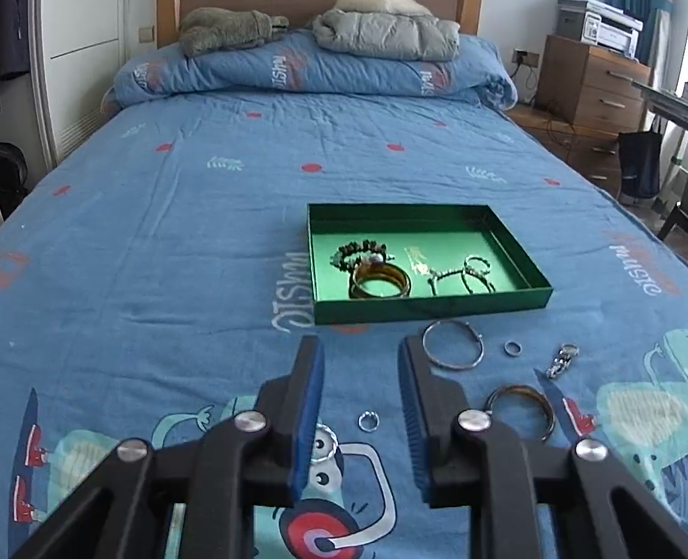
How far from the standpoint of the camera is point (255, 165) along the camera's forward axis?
767 mm

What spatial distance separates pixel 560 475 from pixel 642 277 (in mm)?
662

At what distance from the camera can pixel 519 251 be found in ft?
1.73

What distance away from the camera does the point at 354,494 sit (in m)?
0.30

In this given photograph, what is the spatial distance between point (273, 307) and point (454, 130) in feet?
2.90

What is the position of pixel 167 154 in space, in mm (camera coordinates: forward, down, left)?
(800, -275, 407)

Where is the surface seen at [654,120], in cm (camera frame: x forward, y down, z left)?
(135.6, -74.1, -151.9)

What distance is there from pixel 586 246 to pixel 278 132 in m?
0.76

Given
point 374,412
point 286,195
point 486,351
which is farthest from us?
point 286,195

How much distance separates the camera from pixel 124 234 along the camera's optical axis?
1.819 ft

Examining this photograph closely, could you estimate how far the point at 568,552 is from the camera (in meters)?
0.05

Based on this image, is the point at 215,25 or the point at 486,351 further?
the point at 215,25

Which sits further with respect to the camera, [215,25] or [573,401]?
[215,25]

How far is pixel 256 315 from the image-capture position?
0.44 meters

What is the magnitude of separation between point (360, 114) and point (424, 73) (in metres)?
0.41

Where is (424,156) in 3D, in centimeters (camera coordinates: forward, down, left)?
(87.2, -28.4, -18.6)

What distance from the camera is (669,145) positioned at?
1458 mm

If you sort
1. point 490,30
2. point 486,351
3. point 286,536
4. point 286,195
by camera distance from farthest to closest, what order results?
point 490,30 → point 286,195 → point 486,351 → point 286,536

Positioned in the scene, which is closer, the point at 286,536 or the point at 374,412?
the point at 286,536

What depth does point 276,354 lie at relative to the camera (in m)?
0.40

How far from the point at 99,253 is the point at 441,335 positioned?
49.8 cm

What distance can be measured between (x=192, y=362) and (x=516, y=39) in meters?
2.15

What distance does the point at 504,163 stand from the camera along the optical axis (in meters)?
0.90
